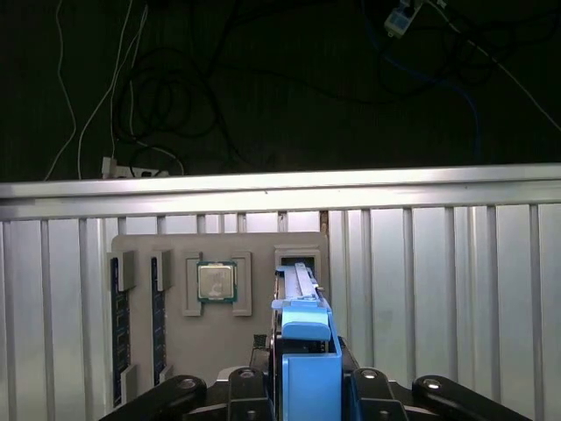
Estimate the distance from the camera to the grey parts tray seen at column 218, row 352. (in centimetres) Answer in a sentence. In camera coordinates, the grey parts tray seen at column 218, row 352 has a depth of 33.2 cm.
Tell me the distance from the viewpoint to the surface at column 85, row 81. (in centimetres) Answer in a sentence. In camera coordinates, the surface at column 85, row 81 has a depth of 121.0 cm.
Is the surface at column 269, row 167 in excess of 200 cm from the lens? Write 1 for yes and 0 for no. 0
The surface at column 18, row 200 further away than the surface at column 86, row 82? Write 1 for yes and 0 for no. 0
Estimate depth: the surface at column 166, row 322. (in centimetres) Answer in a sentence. The camera sees the surface at column 166, row 322 at a depth of 33.3 cm.
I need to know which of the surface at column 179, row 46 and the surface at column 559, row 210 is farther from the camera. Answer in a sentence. Of the two, the surface at column 179, row 46 and the surface at column 559, row 210, the farther is the surface at column 179, row 46.
